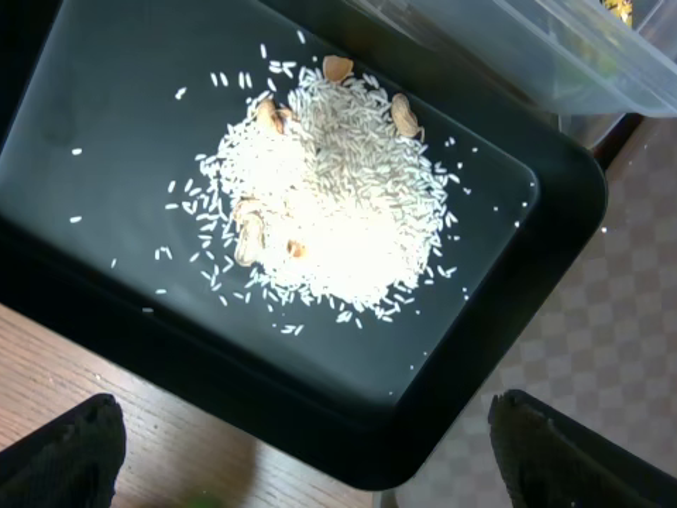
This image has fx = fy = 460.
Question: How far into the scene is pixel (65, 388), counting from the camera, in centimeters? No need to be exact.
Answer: 25cm.

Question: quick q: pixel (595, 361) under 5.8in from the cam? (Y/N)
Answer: N.

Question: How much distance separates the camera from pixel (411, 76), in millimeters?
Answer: 211mm.

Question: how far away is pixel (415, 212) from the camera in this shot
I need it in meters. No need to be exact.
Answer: 0.23m.

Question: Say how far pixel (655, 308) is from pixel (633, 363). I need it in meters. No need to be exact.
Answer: 0.03m.

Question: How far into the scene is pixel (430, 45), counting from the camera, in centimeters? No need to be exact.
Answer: 21cm.

